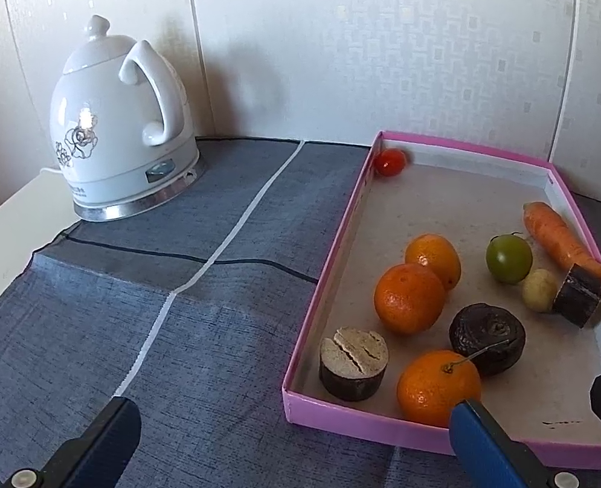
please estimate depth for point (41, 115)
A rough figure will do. Approximately 52 cm
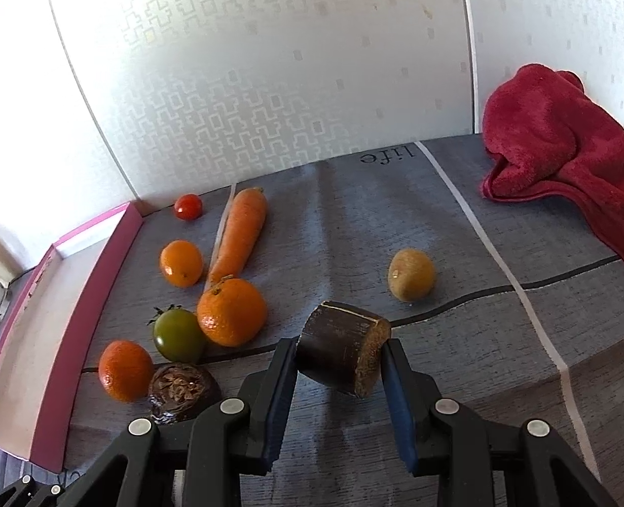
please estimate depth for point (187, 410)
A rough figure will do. Approximately 13 cm
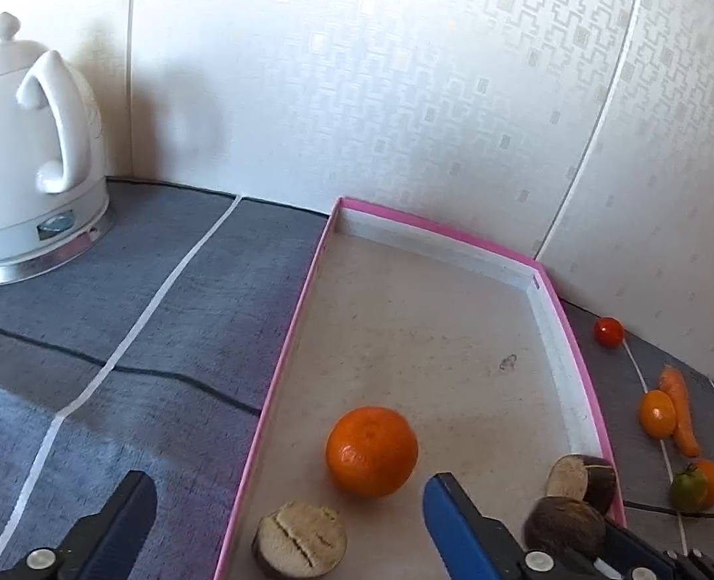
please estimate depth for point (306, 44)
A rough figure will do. Approximately 27 cm
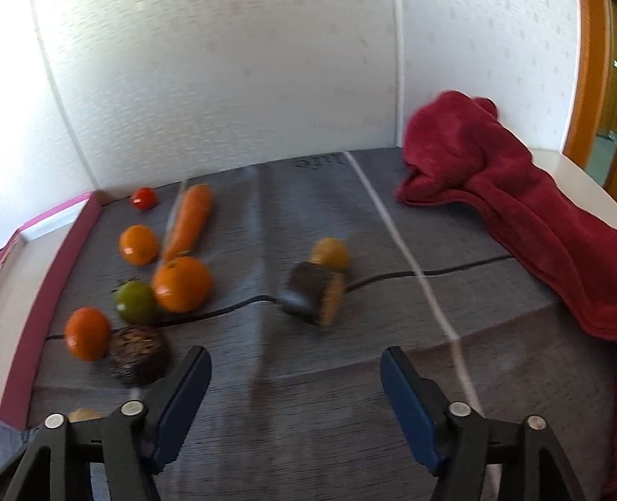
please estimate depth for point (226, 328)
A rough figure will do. Approximately 17 cm
